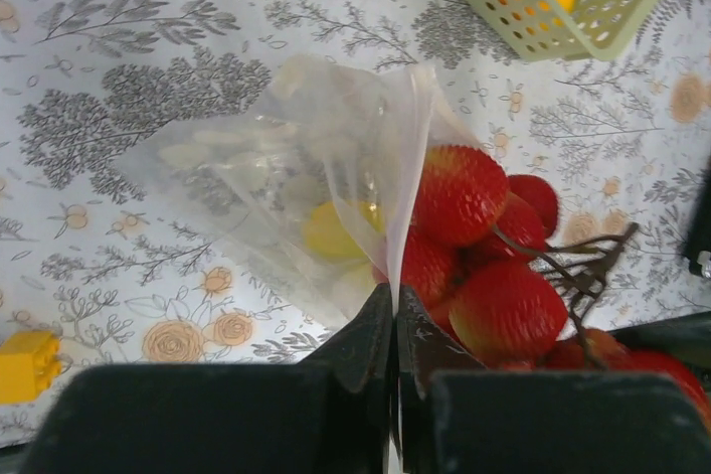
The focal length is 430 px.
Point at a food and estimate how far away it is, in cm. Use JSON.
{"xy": [463, 191], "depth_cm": 14.7}
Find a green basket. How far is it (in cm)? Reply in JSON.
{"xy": [548, 33], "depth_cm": 29.1}
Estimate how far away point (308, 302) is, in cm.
33.1
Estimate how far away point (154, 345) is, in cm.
30.2
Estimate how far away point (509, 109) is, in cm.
35.7
